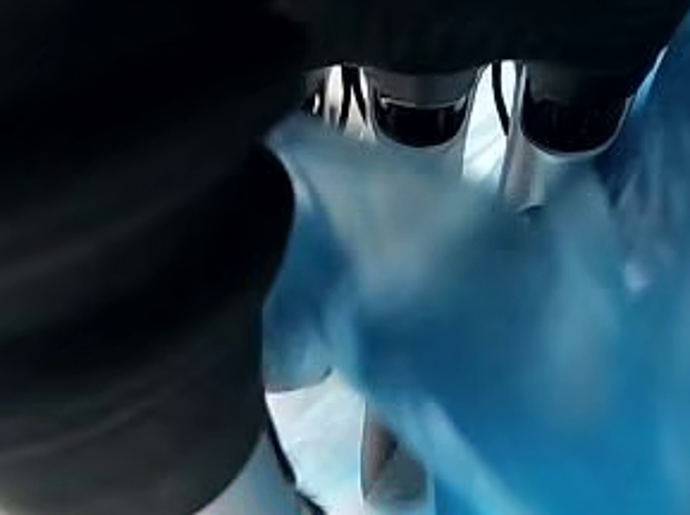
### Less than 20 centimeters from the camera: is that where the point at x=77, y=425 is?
Yes

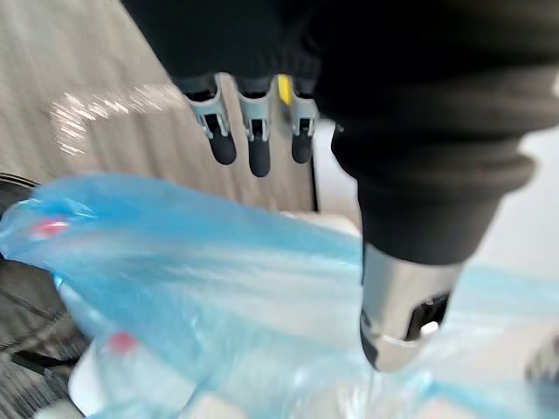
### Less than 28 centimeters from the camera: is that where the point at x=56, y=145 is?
No

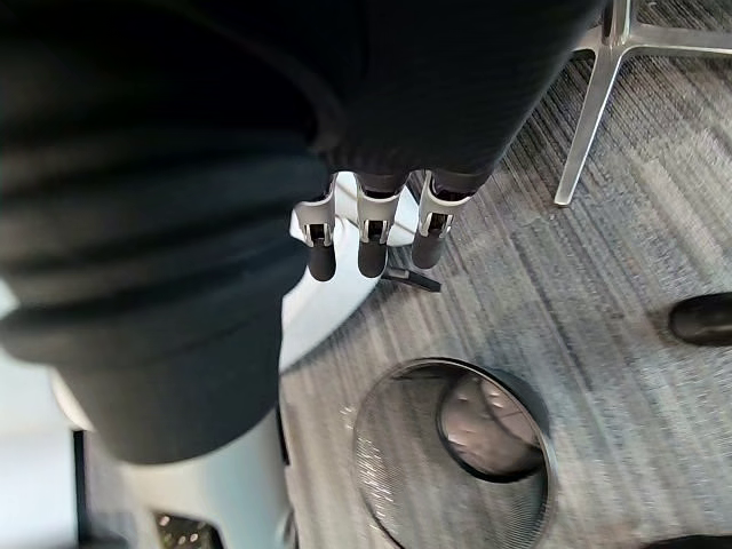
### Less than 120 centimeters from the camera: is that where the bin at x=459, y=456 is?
Yes

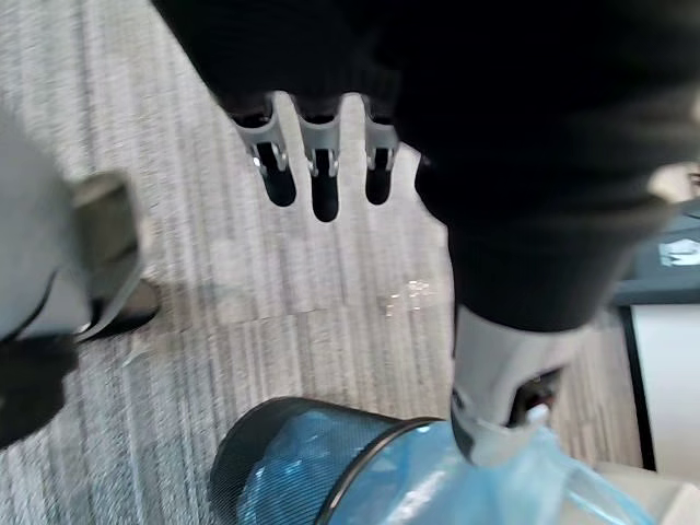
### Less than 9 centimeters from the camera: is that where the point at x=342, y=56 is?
Yes

